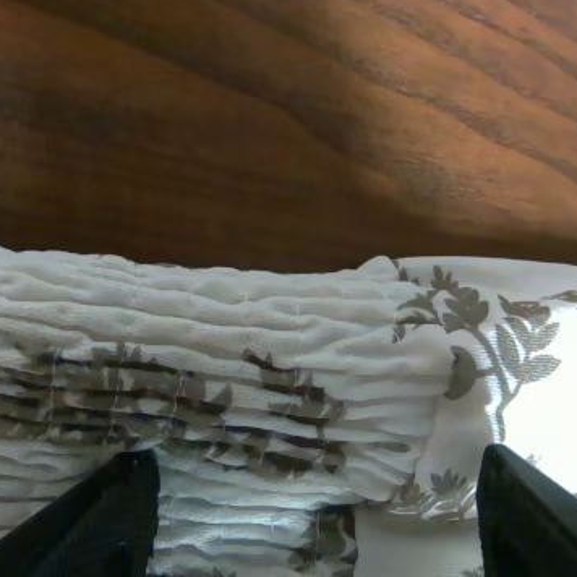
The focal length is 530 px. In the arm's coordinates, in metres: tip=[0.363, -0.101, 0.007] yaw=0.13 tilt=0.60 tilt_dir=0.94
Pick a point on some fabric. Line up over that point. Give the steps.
Fabric: at (320, 391)
Going straight down, the gripper lands at: (302, 472)
Gap right in the image ≈ 0.002 m
Gap up in the image ≈ 0.015 m
Image right, in the arm's axes = (cos(yaw), sin(yaw)) = (cos(0.13), sin(0.13)) = (0.992, 0.130)
Image up, in the arm's axes = (-sin(yaw), cos(yaw)) = (-0.130, 0.992)
Move = gap right × image right + gap up × image up = 0.002 × (0.992, 0.130) + 0.015 × (-0.130, 0.992) = (0.000, 0.015) m
New position = tip + move = (0.363, -0.101) + (0.000, 0.015) = (0.363, -0.086) m
Distance to move = √(0.000² + 0.015²) = 0.015 m
Lined up before moving (within 0.02 m)? 0.015 < 0.02, so yes
